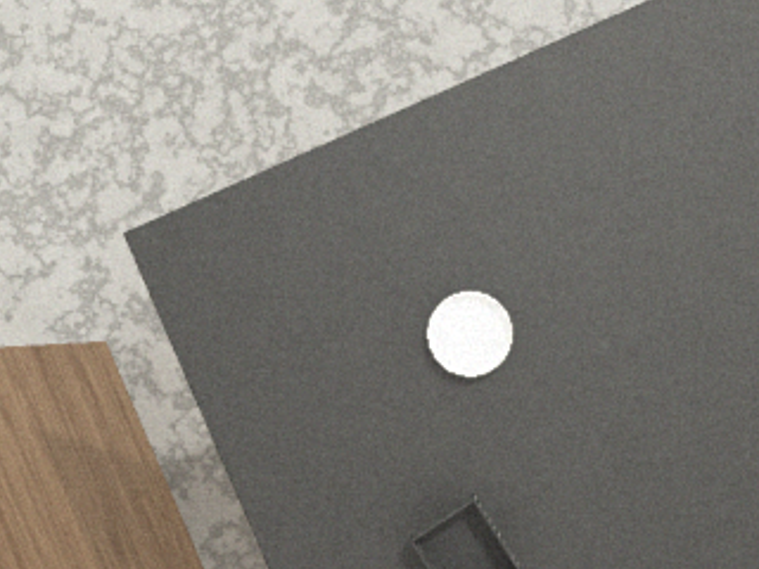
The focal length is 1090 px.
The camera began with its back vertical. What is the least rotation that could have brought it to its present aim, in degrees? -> Approximately 86 degrees.
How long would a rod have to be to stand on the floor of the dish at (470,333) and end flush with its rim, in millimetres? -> Approximately 13mm.
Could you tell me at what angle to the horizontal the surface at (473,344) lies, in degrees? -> Approximately 0 degrees.
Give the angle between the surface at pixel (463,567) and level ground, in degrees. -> Approximately 0 degrees.
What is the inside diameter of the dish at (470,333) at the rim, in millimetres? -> Approximately 79mm.
